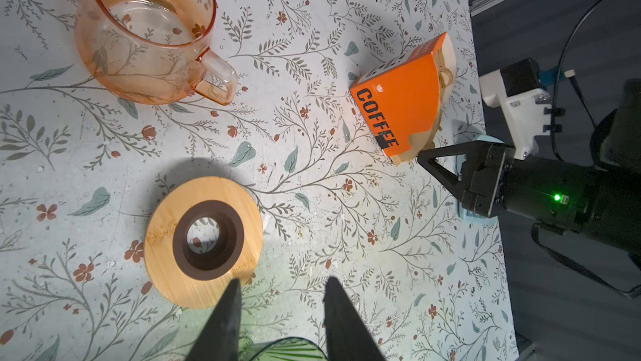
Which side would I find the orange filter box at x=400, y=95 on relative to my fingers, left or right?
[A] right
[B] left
[A]
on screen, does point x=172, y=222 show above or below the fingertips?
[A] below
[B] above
[B]
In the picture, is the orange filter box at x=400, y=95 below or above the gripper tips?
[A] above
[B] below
[A]
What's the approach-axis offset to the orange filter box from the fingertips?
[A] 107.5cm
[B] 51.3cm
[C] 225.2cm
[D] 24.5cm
[D]
